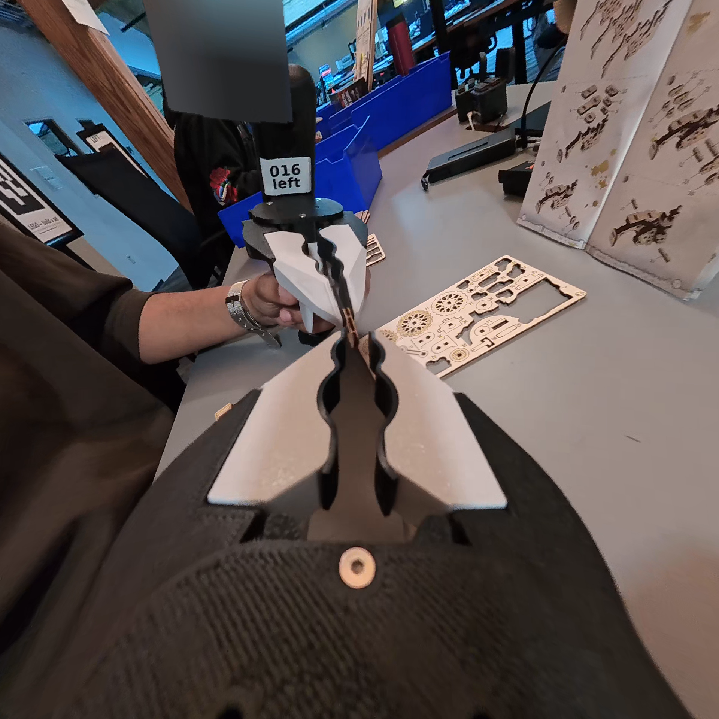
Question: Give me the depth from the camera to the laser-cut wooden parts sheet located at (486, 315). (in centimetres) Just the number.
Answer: 24.9

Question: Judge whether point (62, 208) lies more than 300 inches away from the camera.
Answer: No

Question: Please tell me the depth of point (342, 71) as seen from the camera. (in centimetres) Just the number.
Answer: 486.8

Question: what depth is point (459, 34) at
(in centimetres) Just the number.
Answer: 240.4

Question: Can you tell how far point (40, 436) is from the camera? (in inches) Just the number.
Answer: 10.0

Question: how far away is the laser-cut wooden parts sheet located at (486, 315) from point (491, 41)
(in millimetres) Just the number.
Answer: 4708

